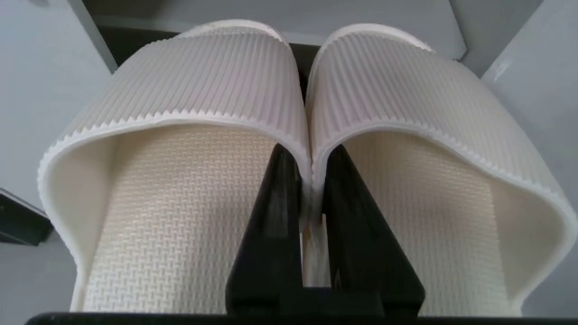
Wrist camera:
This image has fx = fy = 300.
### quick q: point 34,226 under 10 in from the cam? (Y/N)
N.

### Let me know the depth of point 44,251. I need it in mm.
789 mm from the camera.

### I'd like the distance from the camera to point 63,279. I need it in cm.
It's roughly 75.5 cm from the lens.

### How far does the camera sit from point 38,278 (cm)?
The depth is 75.5 cm.

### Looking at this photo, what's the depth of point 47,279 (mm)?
Roughly 754 mm.

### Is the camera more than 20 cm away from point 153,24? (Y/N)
Y.

